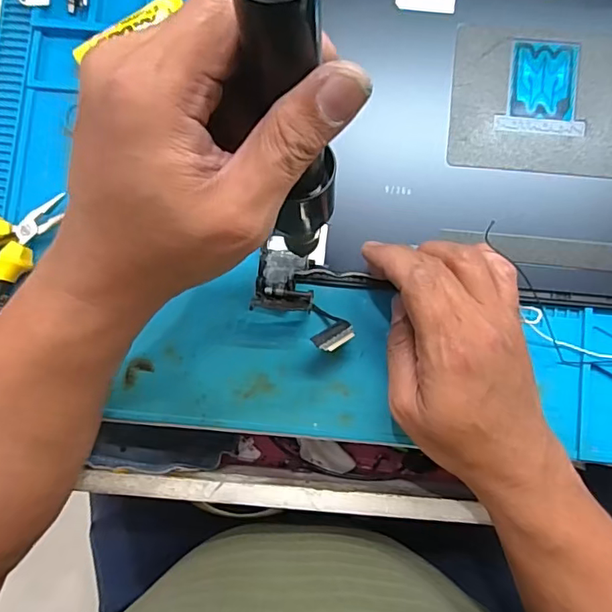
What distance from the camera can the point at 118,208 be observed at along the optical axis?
199 mm

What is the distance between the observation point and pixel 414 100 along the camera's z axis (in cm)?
36.8

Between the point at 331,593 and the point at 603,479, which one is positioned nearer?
the point at 331,593

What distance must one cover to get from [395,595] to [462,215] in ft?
0.812

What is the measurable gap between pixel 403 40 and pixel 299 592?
14.41 inches

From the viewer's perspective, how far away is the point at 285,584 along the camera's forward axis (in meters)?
0.311

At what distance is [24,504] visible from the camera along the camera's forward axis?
0.280 meters

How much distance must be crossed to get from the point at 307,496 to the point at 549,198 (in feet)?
0.868

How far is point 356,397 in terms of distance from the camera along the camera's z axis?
1.147 feet

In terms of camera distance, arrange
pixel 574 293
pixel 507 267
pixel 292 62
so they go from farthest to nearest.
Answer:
pixel 574 293 → pixel 507 267 → pixel 292 62

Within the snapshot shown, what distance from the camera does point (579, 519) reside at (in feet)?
0.963

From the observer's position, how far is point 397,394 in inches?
11.88

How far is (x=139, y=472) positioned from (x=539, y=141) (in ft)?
1.185

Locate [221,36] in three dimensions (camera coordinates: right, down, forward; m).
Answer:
(-0.028, -0.090, 0.185)

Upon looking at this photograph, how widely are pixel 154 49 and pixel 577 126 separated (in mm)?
296

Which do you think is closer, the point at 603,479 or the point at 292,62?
the point at 292,62

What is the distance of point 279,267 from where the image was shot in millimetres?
361

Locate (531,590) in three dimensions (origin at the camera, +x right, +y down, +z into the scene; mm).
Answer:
(141, 178, 311)

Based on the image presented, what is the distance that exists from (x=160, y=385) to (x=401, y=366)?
0.542 feet

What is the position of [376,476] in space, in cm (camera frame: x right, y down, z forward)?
(5.9, 14.1, 42.0)

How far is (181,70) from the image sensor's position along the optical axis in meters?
0.182

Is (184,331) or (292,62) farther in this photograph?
(184,331)

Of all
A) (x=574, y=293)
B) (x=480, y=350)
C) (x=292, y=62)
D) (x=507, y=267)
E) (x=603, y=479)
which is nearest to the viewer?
(x=292, y=62)
